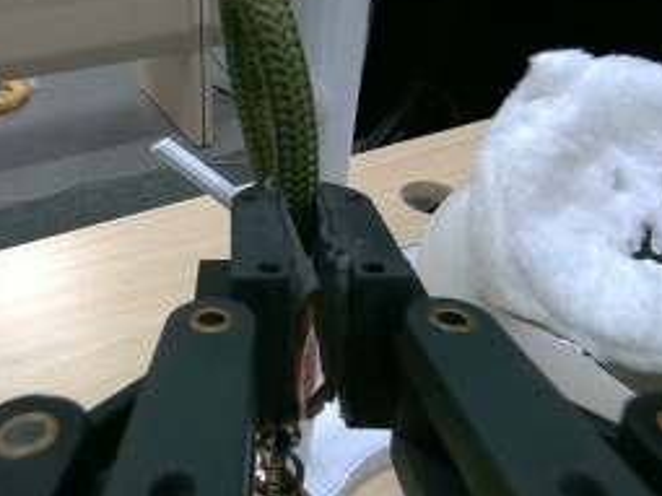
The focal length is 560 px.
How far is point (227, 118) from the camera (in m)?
2.009
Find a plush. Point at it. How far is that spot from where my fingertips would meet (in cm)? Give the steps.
Where the fingertips would meet: pixel (302, 221), depth: about 11.2 cm
Plush: pixel (629, 211), depth: about 23.1 cm
Ahead = object depth - fingertip depth = 23.1 - 11.2 = 11.9 cm
Right of the fingertips: about 14.7 cm
Down from the fingertips: about 0.3 cm
Distance = sqrt(ahead^2 + right^2 + down^2) = sqrt(11.9^2 + 14.7^2 + 0.3^2) = 18.9 cm
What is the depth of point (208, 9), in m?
1.577
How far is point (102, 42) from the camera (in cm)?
152.2
